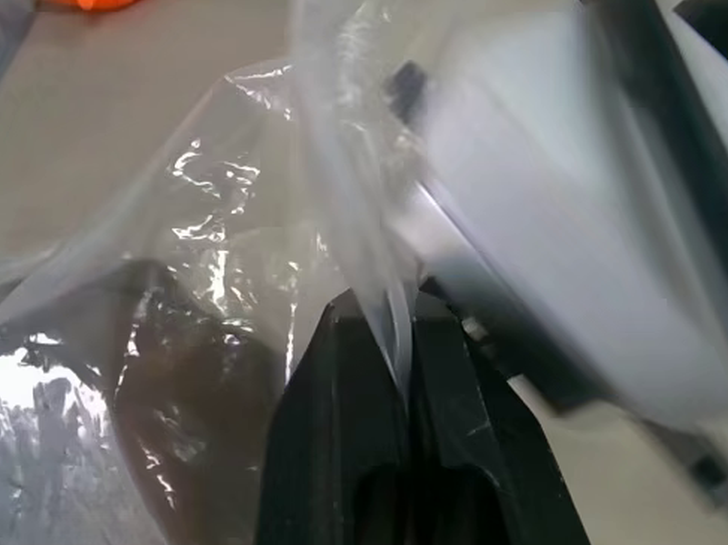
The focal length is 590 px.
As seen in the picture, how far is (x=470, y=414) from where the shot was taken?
6.3 cm

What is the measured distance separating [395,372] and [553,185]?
29 millimetres

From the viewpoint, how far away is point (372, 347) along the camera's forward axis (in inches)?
2.78

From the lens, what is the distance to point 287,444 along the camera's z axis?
0.061 meters

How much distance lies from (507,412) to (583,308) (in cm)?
1.6

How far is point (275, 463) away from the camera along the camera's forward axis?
60 mm

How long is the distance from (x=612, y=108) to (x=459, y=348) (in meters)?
0.034

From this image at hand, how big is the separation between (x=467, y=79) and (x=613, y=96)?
1.8 centimetres

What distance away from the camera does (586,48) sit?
0.075 meters

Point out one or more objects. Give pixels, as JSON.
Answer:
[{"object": "dark brown cap", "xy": [175, 400]}]

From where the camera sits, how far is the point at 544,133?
7.1cm

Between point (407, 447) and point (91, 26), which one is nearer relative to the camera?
point (407, 447)

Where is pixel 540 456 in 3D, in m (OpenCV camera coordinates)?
(0.018, 0.019, 0.062)

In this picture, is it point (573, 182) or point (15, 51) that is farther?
point (15, 51)

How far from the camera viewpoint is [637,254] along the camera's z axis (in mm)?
68

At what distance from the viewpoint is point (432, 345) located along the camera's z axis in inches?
2.79

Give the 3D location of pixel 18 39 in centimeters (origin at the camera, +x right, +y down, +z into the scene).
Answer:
(-23.2, -15.7, 38.0)
